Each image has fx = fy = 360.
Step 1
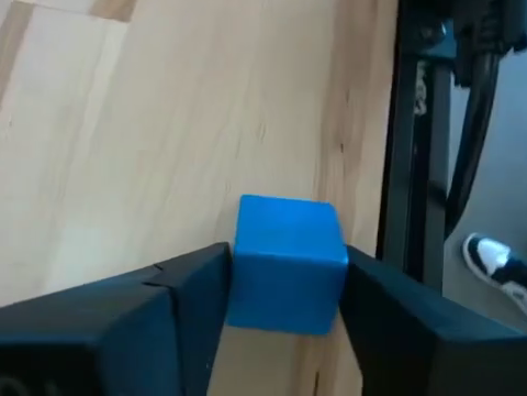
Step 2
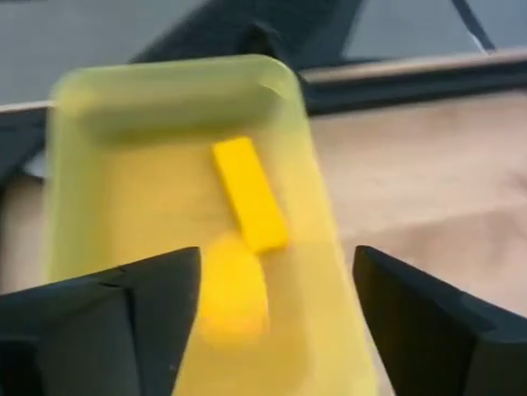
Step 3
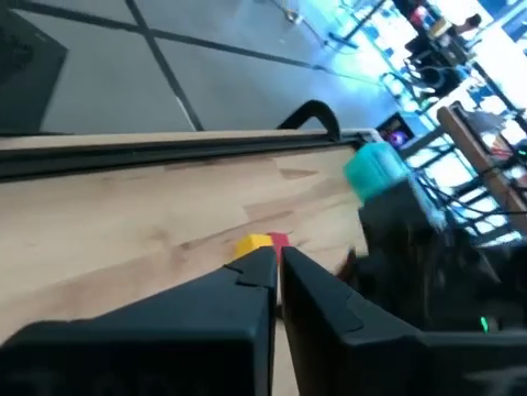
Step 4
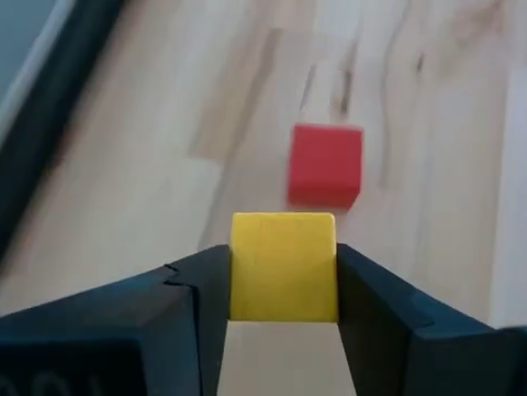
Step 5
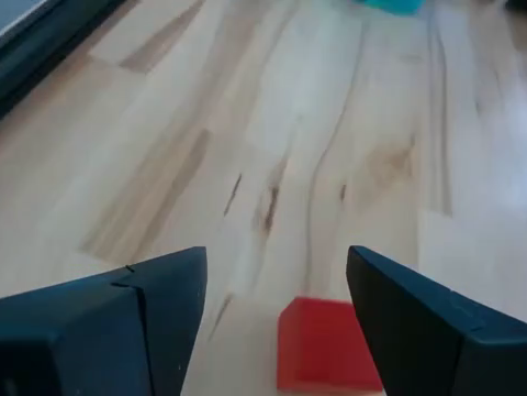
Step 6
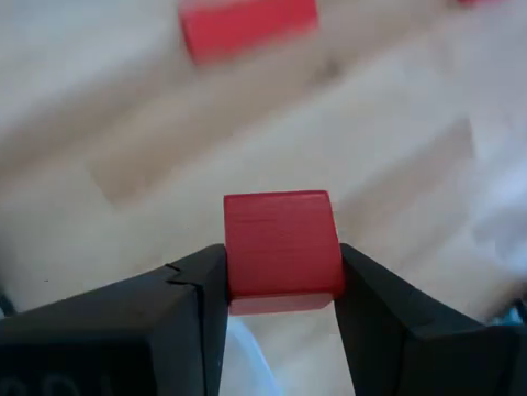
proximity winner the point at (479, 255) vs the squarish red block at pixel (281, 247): The squarish red block at pixel (281, 247)
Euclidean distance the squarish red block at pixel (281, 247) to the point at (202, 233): 6.7 inches
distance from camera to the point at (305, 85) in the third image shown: 124.6 inches
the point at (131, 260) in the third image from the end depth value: 6.7 inches
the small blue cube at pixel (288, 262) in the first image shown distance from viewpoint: 3.3 inches
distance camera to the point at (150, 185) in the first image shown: 3.9 inches
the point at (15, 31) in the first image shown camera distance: 4.1 inches
